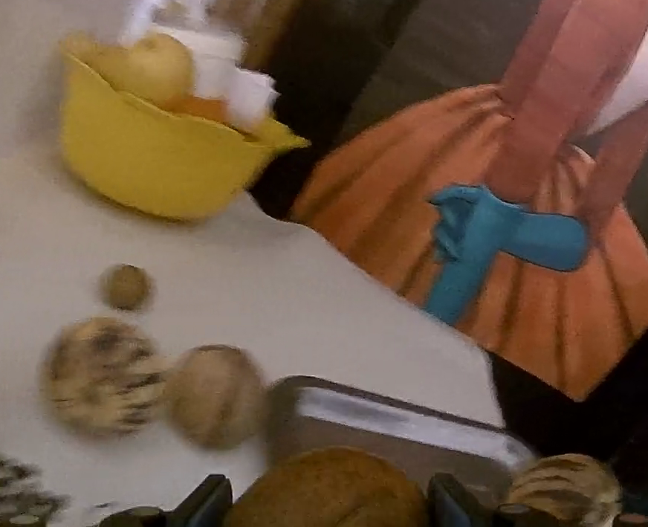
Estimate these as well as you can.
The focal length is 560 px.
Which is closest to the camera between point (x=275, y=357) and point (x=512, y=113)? point (x=275, y=357)
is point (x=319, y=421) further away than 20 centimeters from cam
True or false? true
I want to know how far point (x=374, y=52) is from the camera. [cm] 72.0
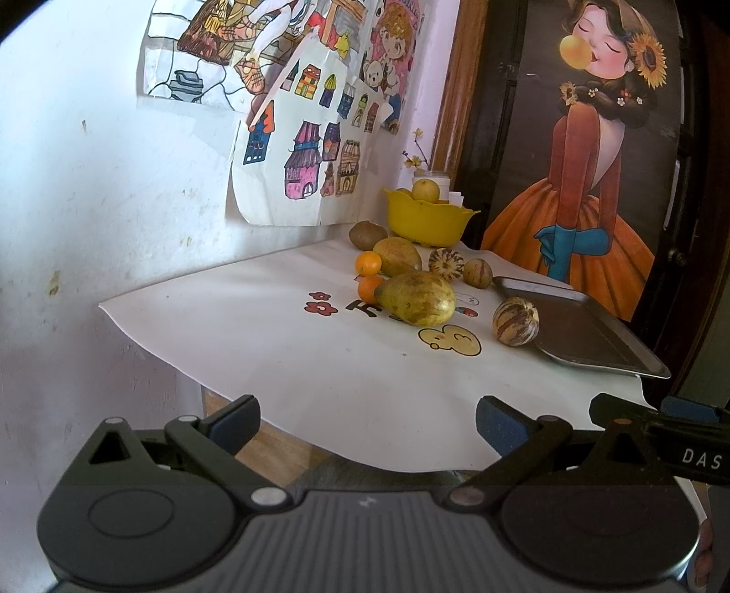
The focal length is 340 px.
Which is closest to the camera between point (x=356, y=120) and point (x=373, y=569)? point (x=373, y=569)
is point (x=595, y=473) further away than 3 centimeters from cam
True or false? true
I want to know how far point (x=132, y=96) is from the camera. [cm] 17.6
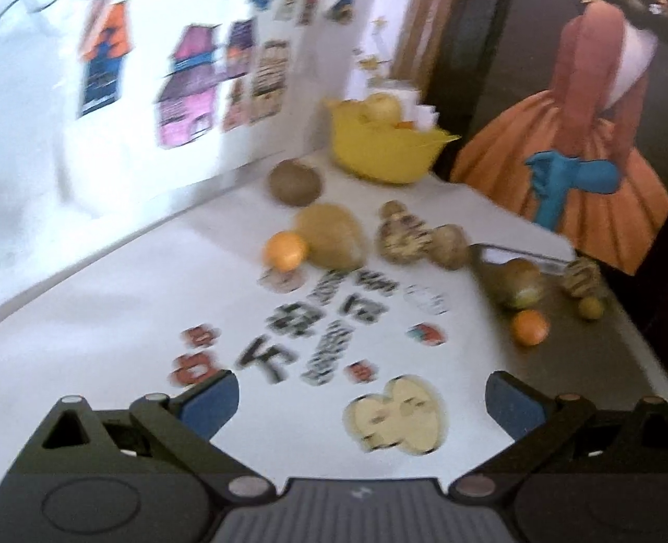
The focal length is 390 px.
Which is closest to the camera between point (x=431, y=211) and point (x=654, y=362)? point (x=654, y=362)
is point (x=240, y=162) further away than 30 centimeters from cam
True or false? true
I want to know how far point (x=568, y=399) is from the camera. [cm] 8.7
